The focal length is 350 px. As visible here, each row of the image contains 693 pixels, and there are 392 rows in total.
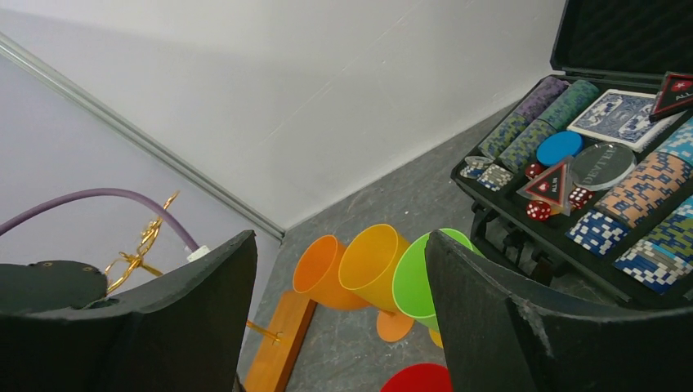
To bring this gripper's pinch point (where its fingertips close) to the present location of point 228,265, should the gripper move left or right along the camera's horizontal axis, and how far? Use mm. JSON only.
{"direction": "left", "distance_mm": 35}

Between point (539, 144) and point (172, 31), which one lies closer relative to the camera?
point (539, 144)

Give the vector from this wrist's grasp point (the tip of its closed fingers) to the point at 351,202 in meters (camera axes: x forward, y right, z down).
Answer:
(0.704, 0.019, -0.005)

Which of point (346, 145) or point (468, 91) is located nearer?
point (468, 91)

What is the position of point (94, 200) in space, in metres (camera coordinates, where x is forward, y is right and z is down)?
(0.794, -0.567, 0.007)

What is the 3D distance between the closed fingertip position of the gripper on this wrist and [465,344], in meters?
0.065

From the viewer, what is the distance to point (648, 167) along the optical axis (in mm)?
312

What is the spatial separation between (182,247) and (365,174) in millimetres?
496

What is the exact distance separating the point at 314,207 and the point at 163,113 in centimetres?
45.0

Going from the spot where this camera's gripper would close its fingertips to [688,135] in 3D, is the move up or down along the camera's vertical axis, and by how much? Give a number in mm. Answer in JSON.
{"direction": "up", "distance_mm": 71}

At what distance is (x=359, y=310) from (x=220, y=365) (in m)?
0.511

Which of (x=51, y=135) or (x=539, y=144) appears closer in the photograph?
(x=539, y=144)

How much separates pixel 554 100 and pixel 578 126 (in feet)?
0.269

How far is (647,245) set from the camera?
278mm

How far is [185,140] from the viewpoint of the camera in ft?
2.983

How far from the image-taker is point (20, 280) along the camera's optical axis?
200 millimetres

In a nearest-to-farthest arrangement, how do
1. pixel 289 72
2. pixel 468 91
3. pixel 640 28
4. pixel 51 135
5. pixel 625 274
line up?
pixel 625 274, pixel 640 28, pixel 468 91, pixel 289 72, pixel 51 135

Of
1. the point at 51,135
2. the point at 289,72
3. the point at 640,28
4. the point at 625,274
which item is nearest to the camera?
the point at 625,274

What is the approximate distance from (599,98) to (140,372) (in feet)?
1.664

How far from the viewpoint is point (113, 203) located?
81.8 cm

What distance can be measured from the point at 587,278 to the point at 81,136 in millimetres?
1006

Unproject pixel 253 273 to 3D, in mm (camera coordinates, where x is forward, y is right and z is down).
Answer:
(142, -37, 31)

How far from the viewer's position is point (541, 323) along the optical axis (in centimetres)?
6.2

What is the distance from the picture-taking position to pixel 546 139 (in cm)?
43.4

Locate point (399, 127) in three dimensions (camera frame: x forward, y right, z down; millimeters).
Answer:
(750, 115, -147)

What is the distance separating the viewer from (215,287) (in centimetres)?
10.0

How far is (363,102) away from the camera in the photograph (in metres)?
0.726
